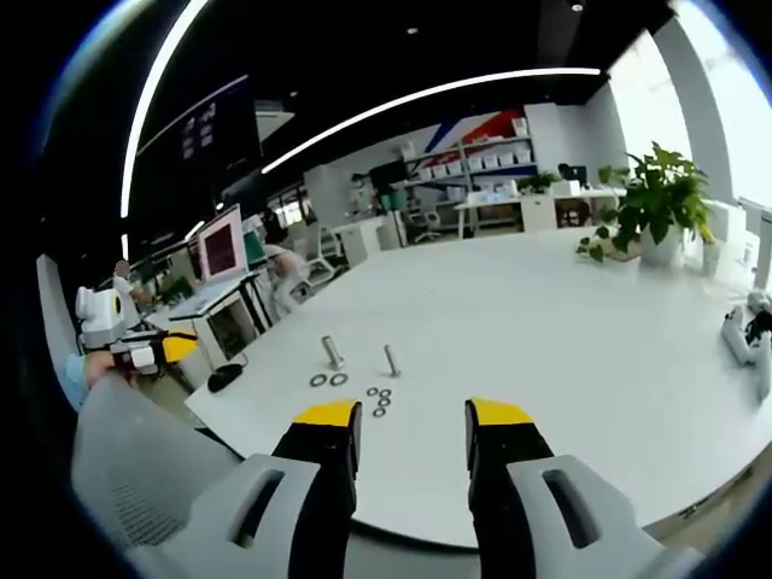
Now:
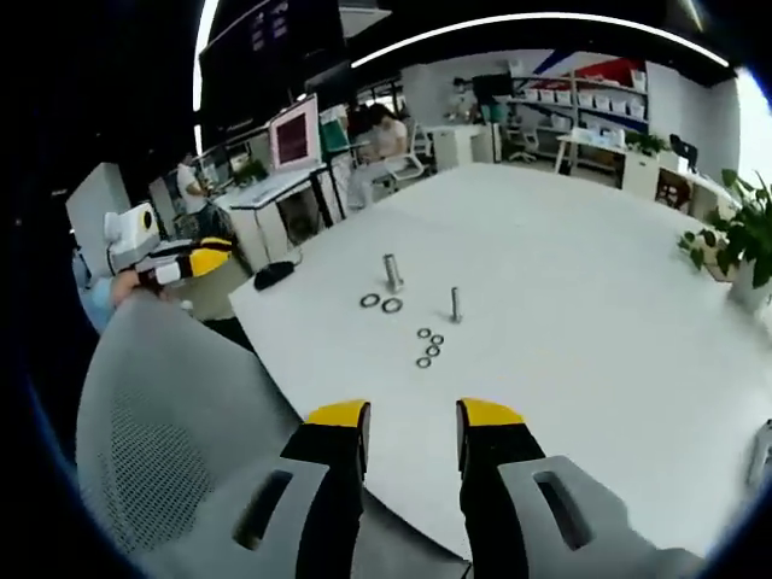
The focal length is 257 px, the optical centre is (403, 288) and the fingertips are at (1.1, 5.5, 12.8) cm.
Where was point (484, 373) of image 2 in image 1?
[433, 405]
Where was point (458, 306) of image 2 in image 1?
[395, 362]
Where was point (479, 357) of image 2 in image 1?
[425, 396]
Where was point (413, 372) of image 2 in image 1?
[372, 422]
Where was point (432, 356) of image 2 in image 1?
[385, 406]
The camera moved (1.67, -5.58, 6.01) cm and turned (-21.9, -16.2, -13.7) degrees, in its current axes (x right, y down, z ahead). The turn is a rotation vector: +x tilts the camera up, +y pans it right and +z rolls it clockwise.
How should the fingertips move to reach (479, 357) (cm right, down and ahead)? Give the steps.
Same point in image 1: (425, 396)
Lens distortion: small
Corrected for the turn = (425, 396) rotated by (21.9, 16.2, 13.7) degrees = (482, 306)
Shift in y = 306 − 357 = -51 px
Pixels from centre = 306 − 288 = 18 px
Depth = (focal length × move down − pixels from centre × move ahead) / shift = (257 × (-5.58) − 18 × 6.01) / (-51) = (-1434.06 − 108.18) / (-51) = -1542.24 / (-51) = 30.2 cm
Right of the camera ≈ 9.5 cm
Down from the camera ≈ 8.7 cm
From the fingertips = (right, down, depth) − fingertips = (9.5, 8.7, 30.2) − (1.1, 5.5, 12.8) = (8.4, 3.2, 17.4) cm
If I closed now, would that point be between the fingertips? no
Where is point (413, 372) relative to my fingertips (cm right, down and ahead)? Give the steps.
Same point in image 1: (372, 422)
Lens distortion: too large to triangulate
Depth by eye ≈ 31.2 cm
Right of the camera ≈ 1.2 cm
Down from the camera ≈ 10.6 cm
From the fingertips = (right, down, depth) − fingertips = (1.2, 10.6, 31.2) − (1.1, 5.5, 12.8) = (0.1, 5.1, 18.4) cm
If I closed now, would that point be between the fingertips? no
